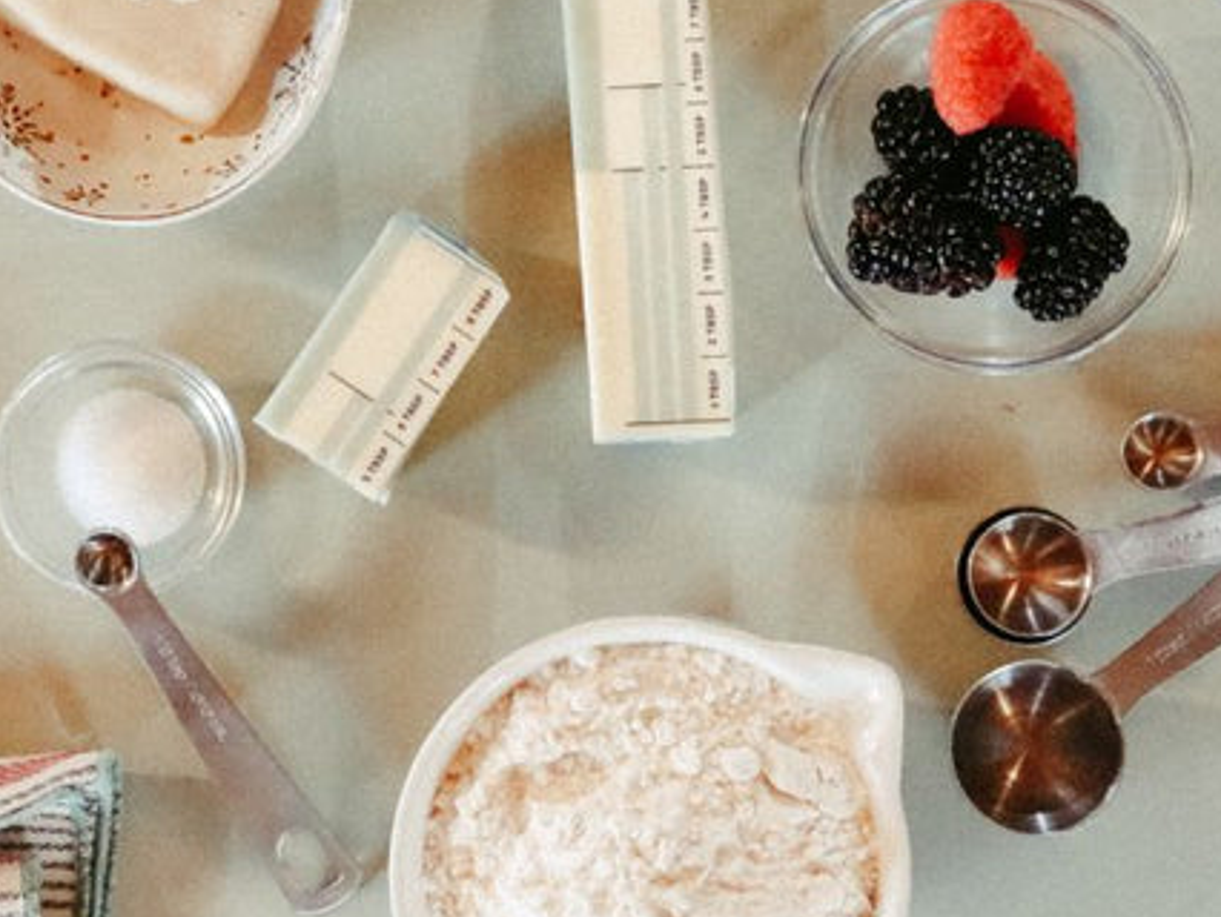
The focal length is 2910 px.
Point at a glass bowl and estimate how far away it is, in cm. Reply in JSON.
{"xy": [1107, 170], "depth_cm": 69.6}
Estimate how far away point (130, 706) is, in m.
0.71
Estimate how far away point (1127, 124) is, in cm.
69.6
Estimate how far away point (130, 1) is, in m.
0.68
